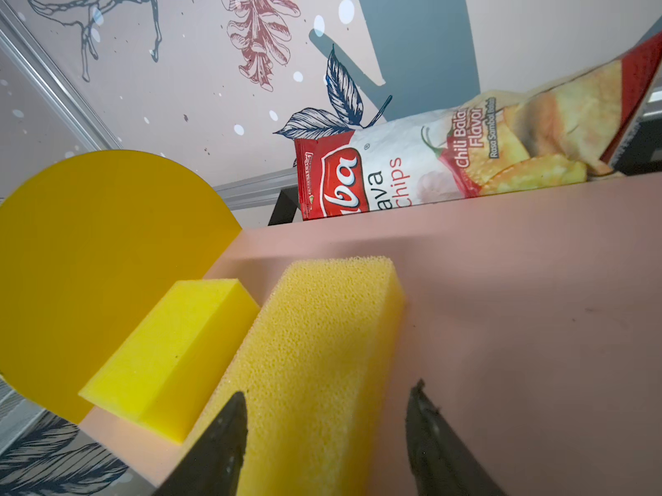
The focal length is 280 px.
(1) Is pixel (180,332) set back farther from the camera than pixel (575,371)?
Solution: Yes
(2) Along the viewing direction, how far away is pixel (439,438)?
Solution: Approximately 0.072 m
(3) the depth at pixel (496,330)?
Solution: Approximately 0.125 m
